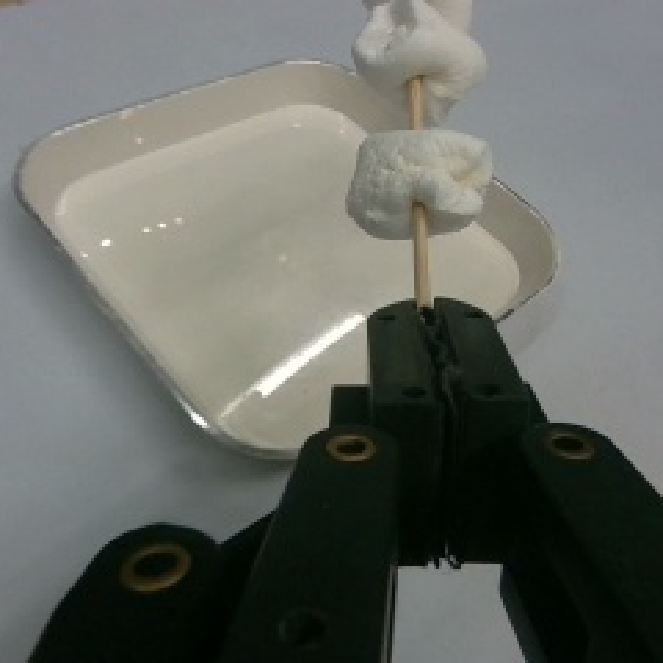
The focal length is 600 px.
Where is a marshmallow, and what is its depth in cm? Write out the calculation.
Location: (426, 167)
Edge pixels: (352, 185), (487, 185)
Size in pixels = 487 - 352 = 135 px
Actual size: about 2.3 cm
Distance from the camera = focal length * actual size / size in pixels = 600 * 2.3 / 135 = 10.2 cm
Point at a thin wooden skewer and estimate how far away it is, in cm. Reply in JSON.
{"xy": [412, 84], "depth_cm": 11.6}
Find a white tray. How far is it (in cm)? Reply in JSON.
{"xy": [183, 191], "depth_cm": 22.8}
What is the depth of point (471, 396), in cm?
7.7
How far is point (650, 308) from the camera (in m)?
0.241
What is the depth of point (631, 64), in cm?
36.0
